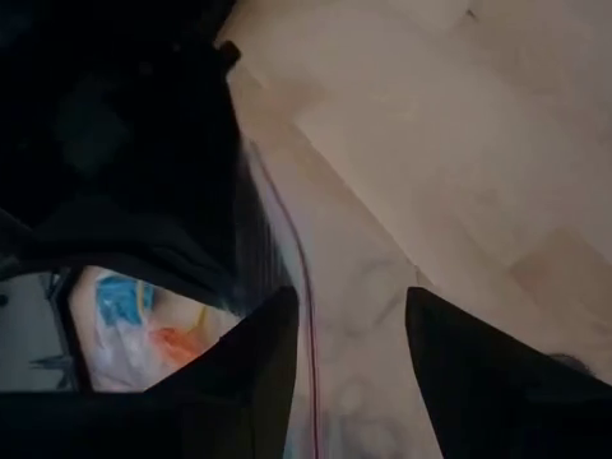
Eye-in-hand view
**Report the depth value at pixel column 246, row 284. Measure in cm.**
11.8cm.

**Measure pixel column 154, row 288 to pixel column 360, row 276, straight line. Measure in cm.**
29.1cm.

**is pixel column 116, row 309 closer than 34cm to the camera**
No.

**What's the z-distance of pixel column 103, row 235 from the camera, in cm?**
10.2cm.

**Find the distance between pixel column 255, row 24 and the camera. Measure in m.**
0.436m.

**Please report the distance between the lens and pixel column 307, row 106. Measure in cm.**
37.6cm.

